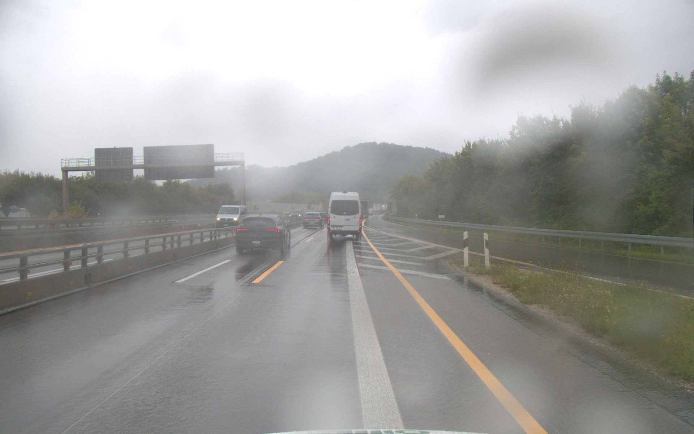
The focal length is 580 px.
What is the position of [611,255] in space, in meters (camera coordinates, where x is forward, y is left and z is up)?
(25.08, -11.11, -1.70)

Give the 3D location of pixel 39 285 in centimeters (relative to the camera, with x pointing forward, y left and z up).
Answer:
(958, 515, -112)

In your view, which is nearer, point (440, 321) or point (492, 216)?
point (440, 321)

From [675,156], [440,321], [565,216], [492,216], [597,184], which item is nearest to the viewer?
[440,321]

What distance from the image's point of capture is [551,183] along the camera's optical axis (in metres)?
39.3

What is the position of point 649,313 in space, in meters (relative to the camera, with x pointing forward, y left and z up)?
(8.57, -4.35, -1.40)

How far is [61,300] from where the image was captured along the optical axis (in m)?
10.2

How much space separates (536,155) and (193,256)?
2566 centimetres

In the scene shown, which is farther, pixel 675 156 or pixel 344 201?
pixel 344 201

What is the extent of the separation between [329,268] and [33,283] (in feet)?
75.2

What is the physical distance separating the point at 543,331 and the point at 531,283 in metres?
3.35

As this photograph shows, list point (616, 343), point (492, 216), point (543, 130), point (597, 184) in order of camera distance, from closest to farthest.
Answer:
1. point (616, 343)
2. point (597, 184)
3. point (543, 130)
4. point (492, 216)

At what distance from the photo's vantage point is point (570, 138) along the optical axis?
3524cm

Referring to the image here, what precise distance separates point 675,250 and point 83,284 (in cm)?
2352

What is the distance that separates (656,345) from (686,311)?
10.0 feet

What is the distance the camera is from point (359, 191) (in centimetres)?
3248

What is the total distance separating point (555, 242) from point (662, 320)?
24435 mm

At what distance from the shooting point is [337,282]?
3203 cm

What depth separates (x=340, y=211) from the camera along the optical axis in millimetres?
32293

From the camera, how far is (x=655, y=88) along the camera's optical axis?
39.0m

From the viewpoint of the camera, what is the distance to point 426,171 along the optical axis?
221 feet

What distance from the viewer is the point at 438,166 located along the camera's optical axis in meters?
68.2

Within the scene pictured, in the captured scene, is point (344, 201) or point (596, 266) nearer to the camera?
point (596, 266)
